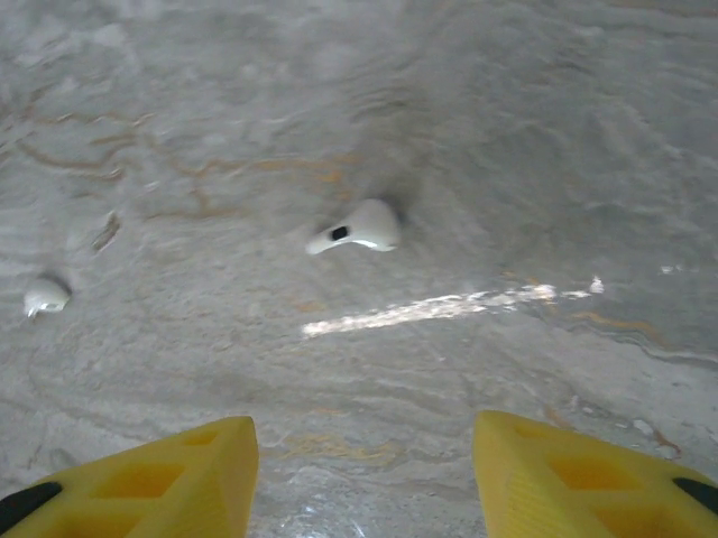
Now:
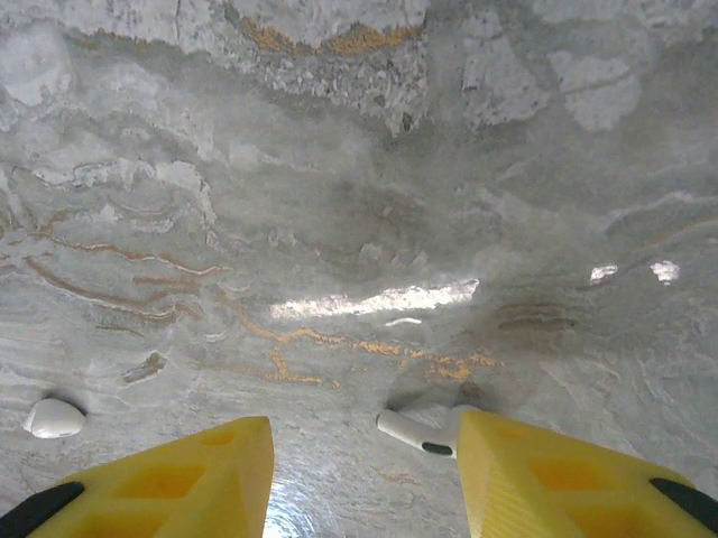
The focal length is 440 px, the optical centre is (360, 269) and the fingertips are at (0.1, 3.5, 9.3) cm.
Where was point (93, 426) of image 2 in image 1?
[77, 306]
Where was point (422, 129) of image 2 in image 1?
out of view
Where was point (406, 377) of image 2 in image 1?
[294, 191]
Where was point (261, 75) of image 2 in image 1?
out of view
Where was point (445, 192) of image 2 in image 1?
[287, 4]
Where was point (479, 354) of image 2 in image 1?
[342, 153]
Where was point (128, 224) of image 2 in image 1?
[82, 91]
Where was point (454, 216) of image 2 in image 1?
[296, 23]
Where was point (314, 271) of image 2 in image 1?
[213, 101]
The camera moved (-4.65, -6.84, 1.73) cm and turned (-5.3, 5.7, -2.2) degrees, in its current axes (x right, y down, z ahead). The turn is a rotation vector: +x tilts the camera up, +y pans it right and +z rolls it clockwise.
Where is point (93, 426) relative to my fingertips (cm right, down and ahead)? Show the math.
In image 1: (77, 306)
Lens distortion: small
With the camera's turn undone = (77, 306) rotated by (5.3, -5.7, 2.2) degrees = (11, 254)
Disparity in y = 254 - 426 = -172 px
Pixels from centre = 254 - 269 = -15 px
Depth = (focal length * move down - pixels from centre * move ahead) / disparity = (440 * (-6.84) - (-15) * 1.73) / (-172) = (-3009.6 - (-25.95)) / (-172) = -2983.65 / (-172) = 17.3 cm
Right of the camera ~ -10.6 cm
Down from the camera ~ 6.3 cm
Offset = (right, down, depth) - fingertips = (-10.6, 6.3, 17.3) - (0.1, 3.5, 9.3) = (-10.7, 2.8, 8.0) cm
If I closed now, would that point be between the fingertips? no
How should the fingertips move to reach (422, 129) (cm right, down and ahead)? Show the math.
In image 1: out of view, so can't triangulate
Depth ~ 8.8 cm
Right of the camera = (x - centre x) * depth / focal length = (422 - 360) * 8.8 / 440 = 1.2 cm
Down from the camera = (y - centre y) * depth / focal length = (129 - 269) * 8.8 / 440 = -2.8 cm
Offset = (right, down, depth) - fingertips = (1.2, -2.8, 8.8) - (0.1, 3.5, 9.3) = (1.1, -6.3, -0.5) cm
If I closed now, would that point be between the fingertips? no
